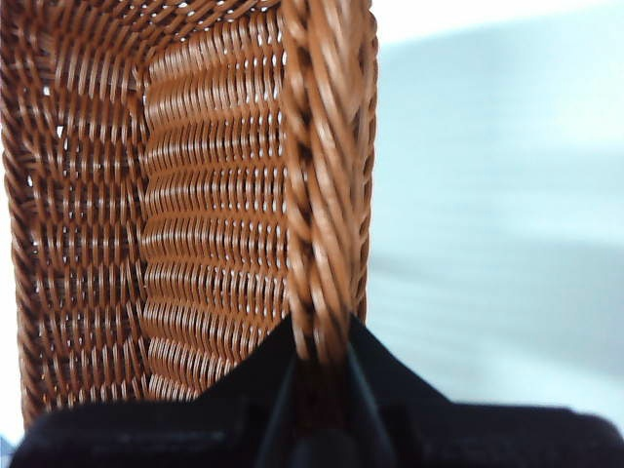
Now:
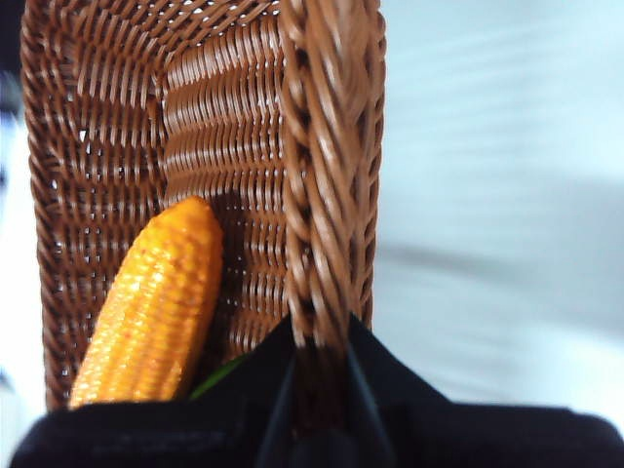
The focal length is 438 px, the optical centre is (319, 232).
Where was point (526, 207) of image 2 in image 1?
[503, 216]
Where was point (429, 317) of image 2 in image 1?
[411, 301]
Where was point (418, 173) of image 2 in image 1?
[414, 179]
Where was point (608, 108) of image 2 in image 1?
[576, 146]
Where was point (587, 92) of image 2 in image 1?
[560, 131]
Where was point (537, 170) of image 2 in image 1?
[515, 187]
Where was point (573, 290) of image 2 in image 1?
[536, 284]
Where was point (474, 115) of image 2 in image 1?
[467, 138]
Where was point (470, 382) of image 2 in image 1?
[442, 358]
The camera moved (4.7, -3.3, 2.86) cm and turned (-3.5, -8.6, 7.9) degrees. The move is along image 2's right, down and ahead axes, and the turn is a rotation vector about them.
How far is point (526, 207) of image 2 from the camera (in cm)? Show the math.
Match in image 1: (503, 216)
Lens distortion: small
Without the rotation = (503, 216) rotated by (3.5, 8.6, -7.9) degrees = (581, 155)
Disparity in x = 581 - 526 = 55 px
Pixels from centre = 581 - 319 = 262 px
Depth = (focal length * move right - pixels from centre * move ahead) / disparity = (438 * 4.7 - 262 * 2.86) / 55 = (2058.6 - 749.32) / 55 = 1309.28 / 55 = 23.8 cm
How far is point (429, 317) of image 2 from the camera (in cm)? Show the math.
Match in image 1: (411, 301)
Lens distortion: small
Without the rotation = (411, 301) rotated by (3.5, 8.6, -7.9) degrees = (489, 258)
Disparity in x = 489 - 429 = 60 px
Pixels from centre = 489 - 319 = 170 px
Depth = (focal length * move right - pixels from centre * move ahead) / disparity = (438 * 4.7 - 170 * 2.86) / 60 = (2058.6 - 486.2) / 60 = 1572.4 / 60 = 26.2 cm
